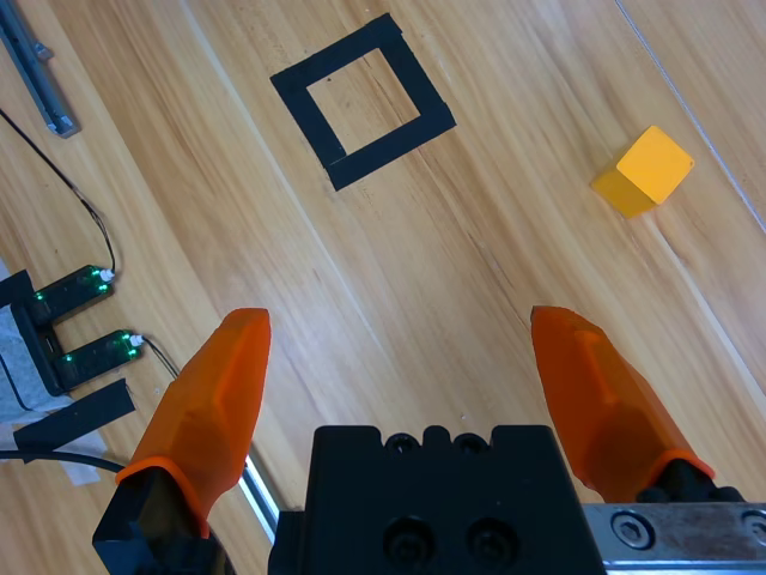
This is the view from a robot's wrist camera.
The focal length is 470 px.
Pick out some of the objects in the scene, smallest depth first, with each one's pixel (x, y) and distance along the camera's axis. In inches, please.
1. yellow cube: [639, 180]; 11.9 in
2. black tape square: [291, 84]; 13.8 in

